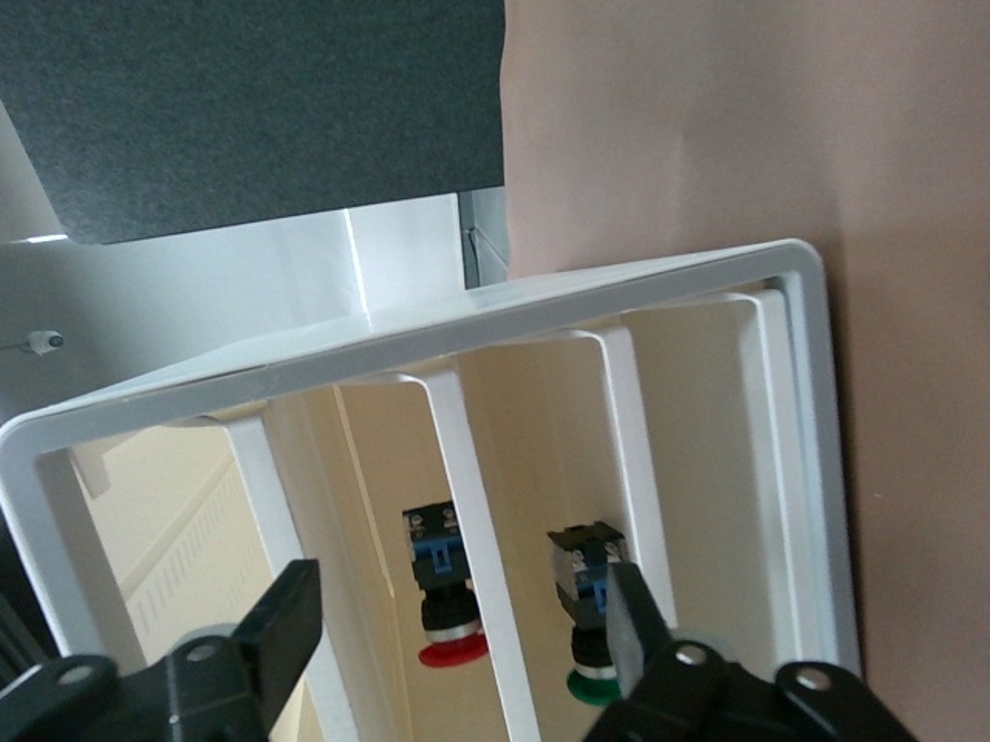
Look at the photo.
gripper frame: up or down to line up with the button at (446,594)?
down
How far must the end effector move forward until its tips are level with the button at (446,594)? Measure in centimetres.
13.1 centimetres
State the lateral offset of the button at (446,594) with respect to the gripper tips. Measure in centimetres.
left: 1.7 centimetres
